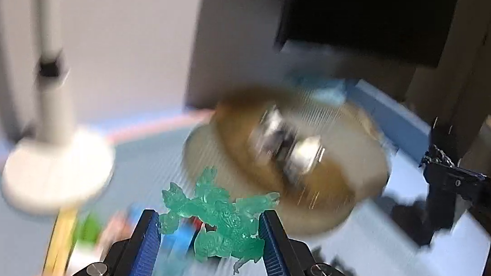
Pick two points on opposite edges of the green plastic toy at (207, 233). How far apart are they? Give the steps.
Actual size: about 3.5 cm
Opposite edges: (197, 259), (225, 190)
Size in pixels = sqrt((225 - 197)^2 + (259 - 190)^2) = 74 px
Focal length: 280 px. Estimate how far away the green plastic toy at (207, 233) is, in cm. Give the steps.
Depth = focal length * actual size / size in pixels = 280 * 3.5 / 74 = 13.2 cm
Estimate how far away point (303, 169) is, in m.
0.417
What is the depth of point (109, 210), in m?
0.305
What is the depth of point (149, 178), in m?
0.356
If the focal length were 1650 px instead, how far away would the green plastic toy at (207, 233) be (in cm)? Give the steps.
Depth = focal length * actual size / size in pixels = 1650 * 3.5 / 74 = 78.0 cm
